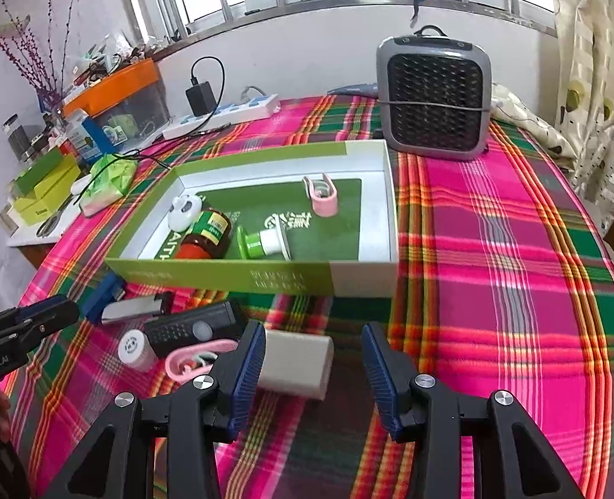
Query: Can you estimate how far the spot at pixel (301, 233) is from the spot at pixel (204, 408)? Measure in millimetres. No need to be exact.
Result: My estimate is 162 mm.
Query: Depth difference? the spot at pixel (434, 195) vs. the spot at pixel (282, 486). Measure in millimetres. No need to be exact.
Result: Roughly 121 mm.
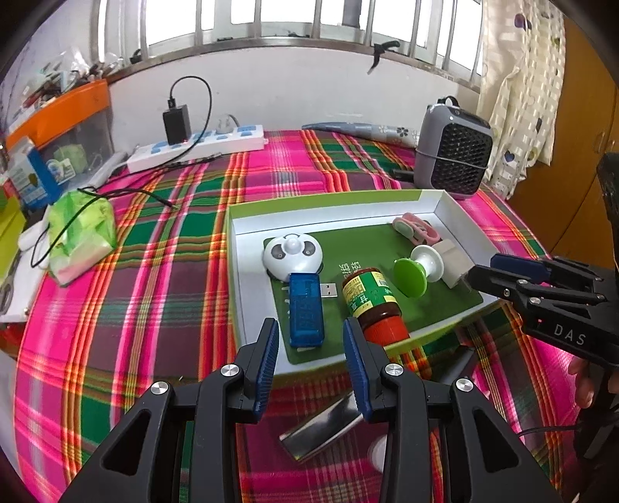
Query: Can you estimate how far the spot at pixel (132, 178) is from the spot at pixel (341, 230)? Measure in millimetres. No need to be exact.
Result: My estimate is 356 mm.
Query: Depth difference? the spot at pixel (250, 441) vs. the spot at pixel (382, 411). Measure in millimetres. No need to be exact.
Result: Roughly 44 mm.
